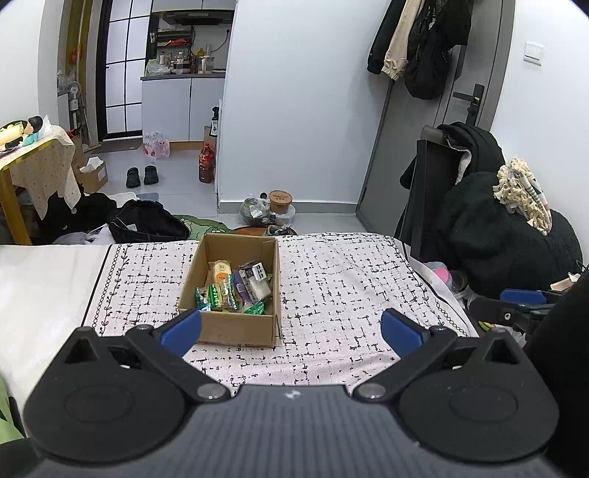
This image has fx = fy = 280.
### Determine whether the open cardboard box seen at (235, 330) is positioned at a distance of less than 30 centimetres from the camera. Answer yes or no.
no

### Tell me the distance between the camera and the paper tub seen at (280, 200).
about 160.6 centimetres

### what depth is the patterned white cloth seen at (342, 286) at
about 62.7 centimetres

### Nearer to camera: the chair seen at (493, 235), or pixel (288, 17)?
the chair seen at (493, 235)

